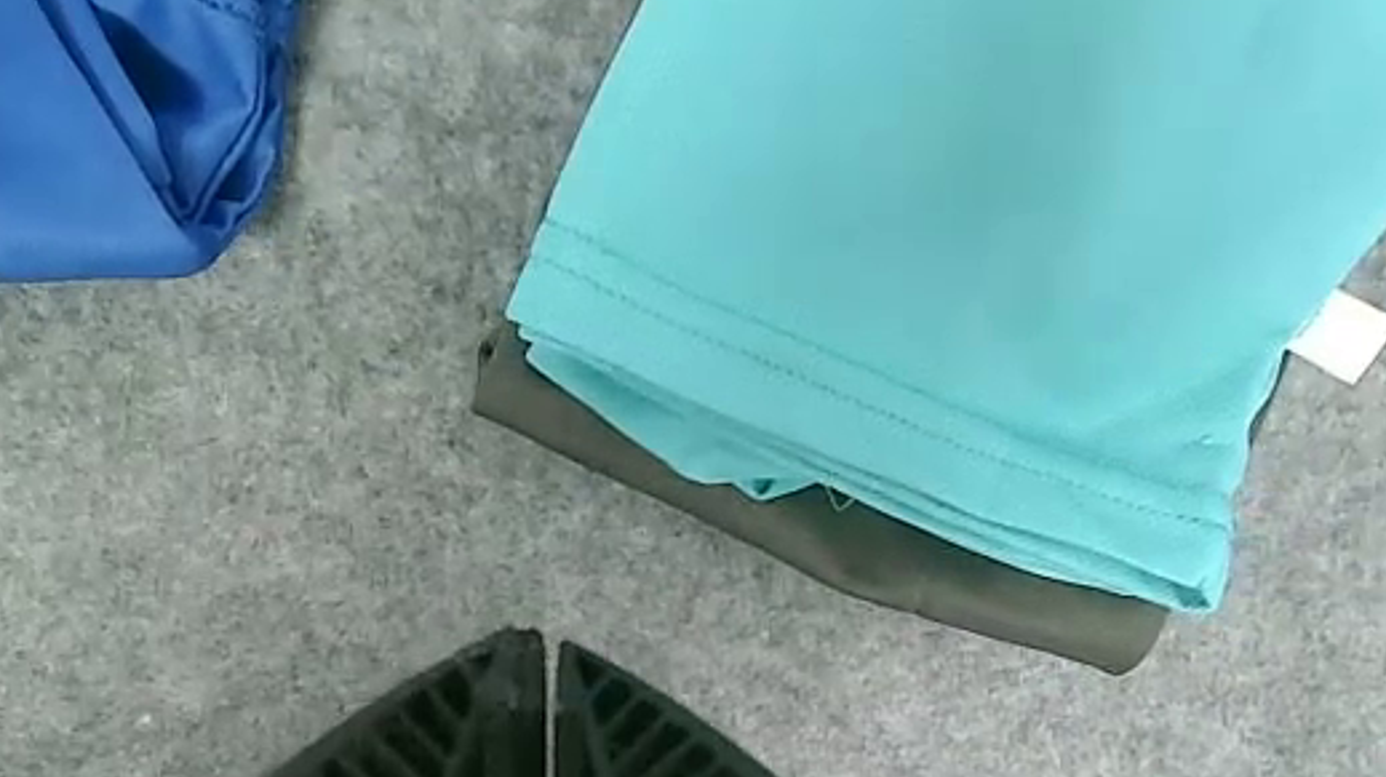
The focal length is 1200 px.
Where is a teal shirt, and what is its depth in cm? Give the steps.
Pixel: (1005, 177)
Opposite edges: (638, 8), (1336, 285)
Size in the image = √((1336 − 638)² + (285 − 8)²) = 751 px
Physical size ≈ 13.5 cm
Depth = focal length × physical size ÷ size in the image = 1200 × 13.5 ÷ 751 = 21.6 cm
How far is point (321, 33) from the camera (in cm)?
24.5
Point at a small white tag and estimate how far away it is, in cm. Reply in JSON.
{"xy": [1352, 335], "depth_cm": 22.1}
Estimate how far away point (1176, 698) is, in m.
0.304
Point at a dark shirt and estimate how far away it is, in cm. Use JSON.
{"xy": [952, 594], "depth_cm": 25.4}
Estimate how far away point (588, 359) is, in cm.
21.6
